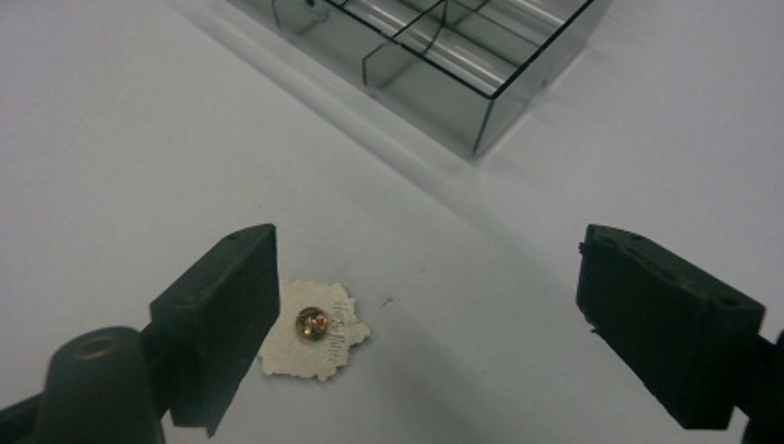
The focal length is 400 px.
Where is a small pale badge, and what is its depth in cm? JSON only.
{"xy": [317, 330], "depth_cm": 14.0}
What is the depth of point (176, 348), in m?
0.063
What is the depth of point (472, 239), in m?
0.165
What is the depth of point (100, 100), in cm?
19.3
